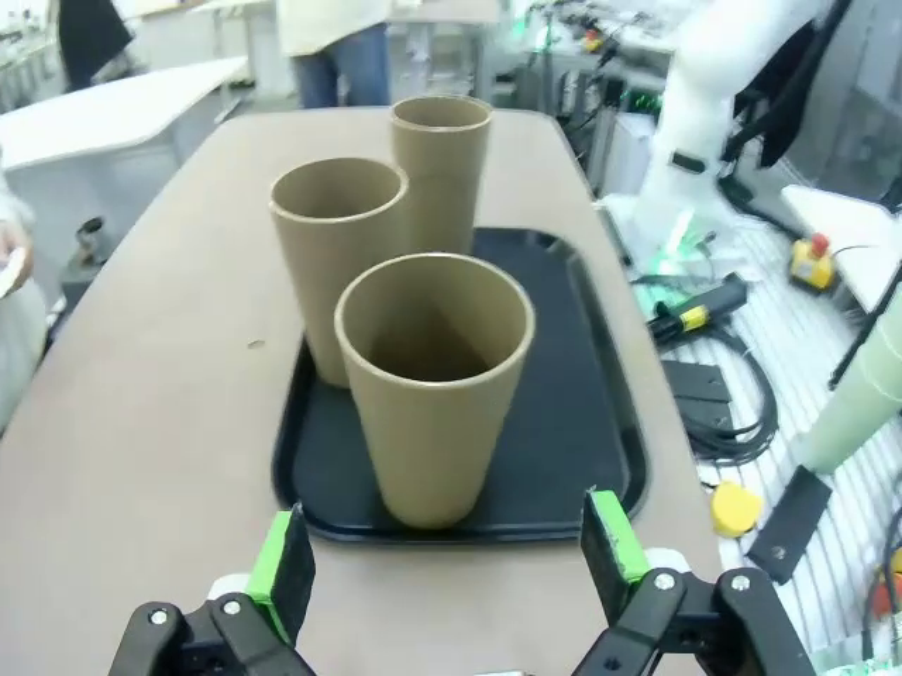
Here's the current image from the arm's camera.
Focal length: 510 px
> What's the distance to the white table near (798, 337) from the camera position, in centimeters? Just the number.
67
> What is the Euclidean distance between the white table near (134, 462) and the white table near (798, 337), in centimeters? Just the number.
86
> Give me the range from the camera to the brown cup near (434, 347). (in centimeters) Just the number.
29
